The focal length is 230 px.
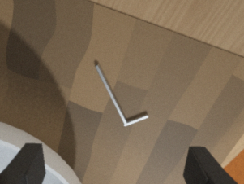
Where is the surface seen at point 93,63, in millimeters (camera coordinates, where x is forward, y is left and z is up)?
(174, 22, 21)

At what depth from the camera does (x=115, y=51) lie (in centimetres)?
17.1

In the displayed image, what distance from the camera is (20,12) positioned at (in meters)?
0.159

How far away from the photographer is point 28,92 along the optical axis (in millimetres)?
182

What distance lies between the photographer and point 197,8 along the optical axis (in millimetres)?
162

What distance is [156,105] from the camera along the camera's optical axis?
0.620ft

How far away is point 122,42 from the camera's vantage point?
6.64 inches

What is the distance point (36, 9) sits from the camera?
0.520 feet

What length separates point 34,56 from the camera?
171 mm
